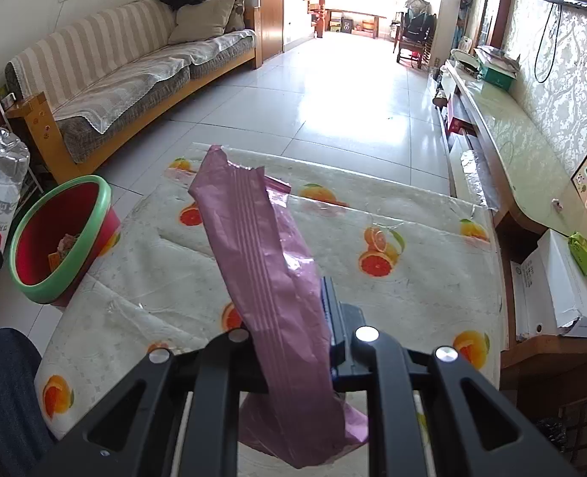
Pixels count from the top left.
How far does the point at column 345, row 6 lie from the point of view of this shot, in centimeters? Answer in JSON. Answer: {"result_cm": 298.9}
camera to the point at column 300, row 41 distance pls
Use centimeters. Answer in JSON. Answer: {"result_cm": 261.2}
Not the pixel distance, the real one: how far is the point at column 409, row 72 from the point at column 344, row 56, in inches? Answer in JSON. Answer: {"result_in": 28.4}
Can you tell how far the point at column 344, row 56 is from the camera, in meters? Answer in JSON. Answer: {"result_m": 2.287}
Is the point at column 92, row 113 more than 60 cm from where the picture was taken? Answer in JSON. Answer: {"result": true}
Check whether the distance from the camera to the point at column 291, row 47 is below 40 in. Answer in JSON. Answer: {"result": false}
